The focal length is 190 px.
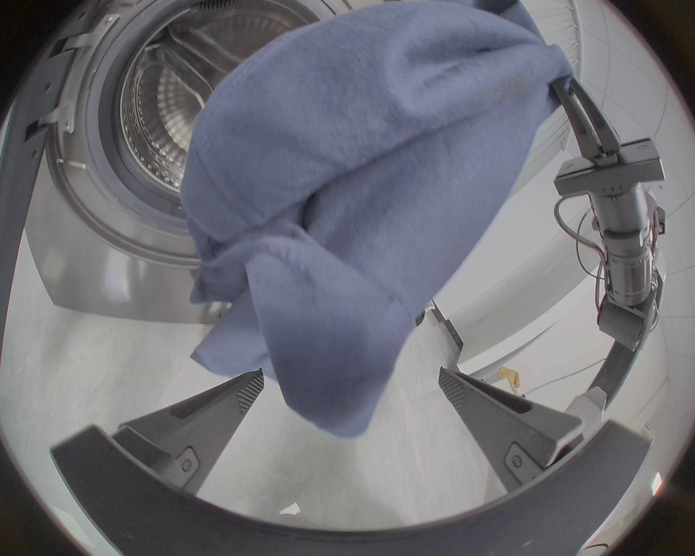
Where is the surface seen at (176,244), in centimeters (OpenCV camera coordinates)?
(-25.6, -4.9, 21.9)

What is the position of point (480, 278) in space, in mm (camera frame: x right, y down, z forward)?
(1617, 19, 1996)

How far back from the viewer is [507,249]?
5.941 feet

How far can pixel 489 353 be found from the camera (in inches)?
49.76

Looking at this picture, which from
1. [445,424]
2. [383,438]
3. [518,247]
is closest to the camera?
[383,438]

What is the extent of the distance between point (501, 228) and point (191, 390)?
281.4 centimetres

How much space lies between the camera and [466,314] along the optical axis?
214.0 cm

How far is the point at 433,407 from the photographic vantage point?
95.4 cm

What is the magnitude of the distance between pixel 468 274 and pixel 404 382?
1.756m

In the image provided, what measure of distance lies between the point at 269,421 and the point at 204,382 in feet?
0.625

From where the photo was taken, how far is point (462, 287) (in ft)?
6.917

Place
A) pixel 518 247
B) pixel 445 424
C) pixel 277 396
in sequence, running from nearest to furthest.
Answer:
pixel 277 396 < pixel 445 424 < pixel 518 247

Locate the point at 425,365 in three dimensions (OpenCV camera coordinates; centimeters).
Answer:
(56.6, 64.1, 122.4)

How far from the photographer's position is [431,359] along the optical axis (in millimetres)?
1384

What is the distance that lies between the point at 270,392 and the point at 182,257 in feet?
1.334

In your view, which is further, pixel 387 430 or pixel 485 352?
pixel 485 352

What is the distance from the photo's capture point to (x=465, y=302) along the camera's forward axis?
2.094 m

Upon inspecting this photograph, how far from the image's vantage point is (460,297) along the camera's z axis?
2119 millimetres

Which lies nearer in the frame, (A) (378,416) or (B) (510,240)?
(A) (378,416)

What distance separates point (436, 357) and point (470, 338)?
102.4 cm

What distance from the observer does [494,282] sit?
1909 mm

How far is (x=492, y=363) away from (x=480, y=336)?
624mm

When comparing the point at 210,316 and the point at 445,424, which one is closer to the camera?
the point at 210,316
